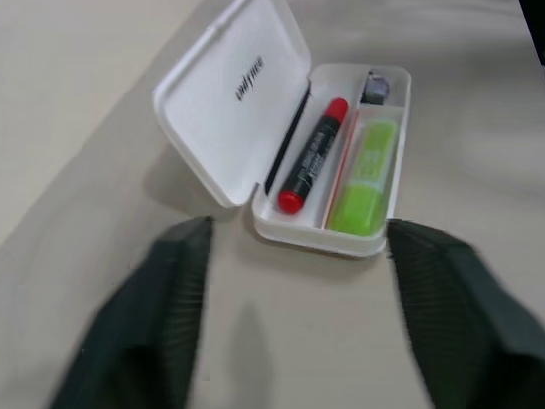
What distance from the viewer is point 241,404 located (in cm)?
19.3

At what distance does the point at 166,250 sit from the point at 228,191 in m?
0.171

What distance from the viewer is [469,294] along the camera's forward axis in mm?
66

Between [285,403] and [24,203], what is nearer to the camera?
[285,403]

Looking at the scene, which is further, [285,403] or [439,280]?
[285,403]

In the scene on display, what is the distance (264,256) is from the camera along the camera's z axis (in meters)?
0.252

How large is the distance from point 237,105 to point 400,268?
19.2 centimetres

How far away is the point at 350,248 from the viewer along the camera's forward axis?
0.234 m

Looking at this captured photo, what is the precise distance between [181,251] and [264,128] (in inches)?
8.51

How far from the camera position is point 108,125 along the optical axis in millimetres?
366

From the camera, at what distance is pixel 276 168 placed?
0.929 feet

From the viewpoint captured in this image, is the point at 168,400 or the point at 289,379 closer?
the point at 168,400

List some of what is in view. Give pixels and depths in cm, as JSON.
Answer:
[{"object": "red marker", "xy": [310, 155], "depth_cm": 27.1}, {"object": "green highlighter", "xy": [366, 176], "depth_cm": 25.5}]

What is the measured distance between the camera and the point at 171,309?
0.222 feet

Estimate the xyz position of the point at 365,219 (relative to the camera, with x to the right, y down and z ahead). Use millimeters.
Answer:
(55, 9, 234)

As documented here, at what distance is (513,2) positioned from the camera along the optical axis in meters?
0.411

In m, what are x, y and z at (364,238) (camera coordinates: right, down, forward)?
(0.053, 0.020, 0.226)

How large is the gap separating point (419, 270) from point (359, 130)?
0.748 ft
